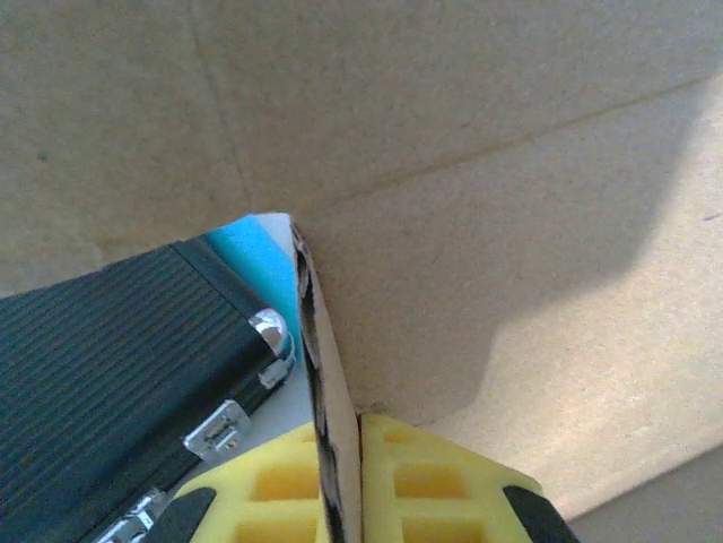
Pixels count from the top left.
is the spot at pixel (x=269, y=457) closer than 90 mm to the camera Yes
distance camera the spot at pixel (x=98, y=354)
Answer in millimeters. 184 mm or so.
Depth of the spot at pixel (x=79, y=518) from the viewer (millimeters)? It's about 160 mm away.
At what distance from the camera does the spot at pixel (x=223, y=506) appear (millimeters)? Maybe 59 mm.
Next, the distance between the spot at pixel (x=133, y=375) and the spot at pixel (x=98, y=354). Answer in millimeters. About 19 mm.
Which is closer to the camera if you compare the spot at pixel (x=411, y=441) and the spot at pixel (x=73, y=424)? Looks like the spot at pixel (x=411, y=441).
